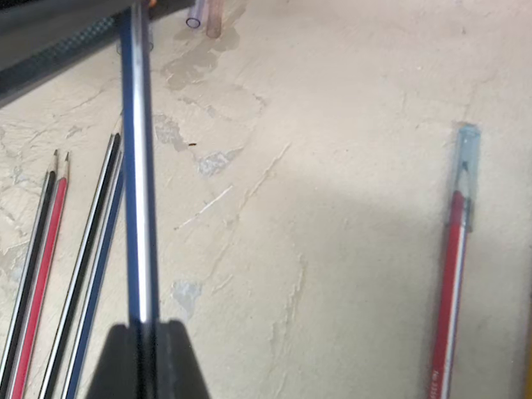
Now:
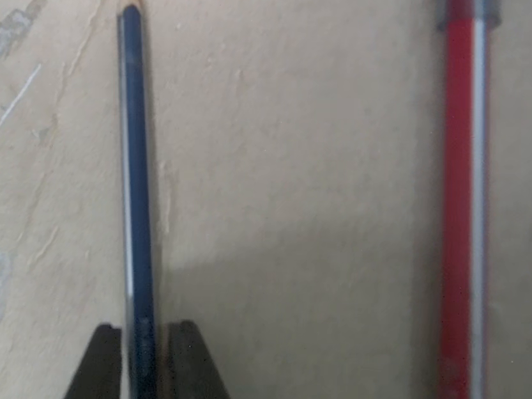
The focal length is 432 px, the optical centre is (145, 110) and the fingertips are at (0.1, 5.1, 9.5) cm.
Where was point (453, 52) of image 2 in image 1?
[451, 238]
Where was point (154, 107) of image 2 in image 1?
[297, 225]
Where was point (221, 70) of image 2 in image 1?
[337, 216]
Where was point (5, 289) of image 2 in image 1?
[194, 301]
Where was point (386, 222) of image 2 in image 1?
[413, 308]
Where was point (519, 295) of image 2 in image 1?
[470, 353]
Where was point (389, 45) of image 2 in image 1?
[423, 227]
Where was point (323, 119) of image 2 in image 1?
[387, 253]
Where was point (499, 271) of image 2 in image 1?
[461, 341]
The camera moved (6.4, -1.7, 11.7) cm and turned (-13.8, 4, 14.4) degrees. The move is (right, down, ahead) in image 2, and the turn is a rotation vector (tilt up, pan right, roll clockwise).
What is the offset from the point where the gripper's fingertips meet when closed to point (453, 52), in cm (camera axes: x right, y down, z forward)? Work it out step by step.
Same point in image 1: (451, 238)
Lens distortion: small
Corrected for the turn = (451, 238) rotated by (13.8, -4, -14.4) degrees = (410, 58)
Disparity in x = 410 - 453 = -43 px
Pixels from centre = 410 - 145 = 265 px
Depth = (focal length × move right - pixels from centre × move ahead) / disparity = (432 × 6.4 - 265 × 11.7) / (-43) = (2764.8 - 3100.5) / (-43) = -335.7 / (-43) = 7.8 cm
Right of the camera = (x - centre x) × depth / focal length = (453 - 145) × 7.8 / 432 = 5.6 cm
Down from the camera = (y - centre y) × depth / focal length = (52 - 110) × 7.8 / 432 = -1.0 cm
Offset = (right, down, depth) - fingertips = (5.6, -1.0, 7.8) - (0.1, 5.1, 9.5) = (5.5, -6.1, -1.7) cm
Between the fingers? no
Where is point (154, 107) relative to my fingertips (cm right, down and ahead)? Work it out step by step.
Same point in image 1: (297, 225)
Lens distortion: small
Corrected for the turn = (297, 225) rotated by (13.8, -4, -14.4) degrees = (271, 83)
Disparity in x = 271 - 154 = 117 px
Pixels from centre = 271 - 145 = 126 px
Depth = (focal length × move right - pixels from centre × move ahead) / disparity = (432 × 6.4 - 126 × 11.7) / 117 = (2764.8 - 1474.2) / 117 = 1290.6 / 117 = 11.0 cm
Right of the camera = (x - centre x) × depth / focal length = (154 - 145) × 11.0 / 432 = 0.2 cm
Down from the camera = (y - centre y) × depth / focal length = (107 - 110) × 11.0 / 432 = -0.1 cm
Offset = (right, down, depth) - fingertips = (0.2, -0.1, 11.0) - (0.1, 5.1, 9.5) = (0.1, -5.2, 1.5) cm
Between the fingers? no
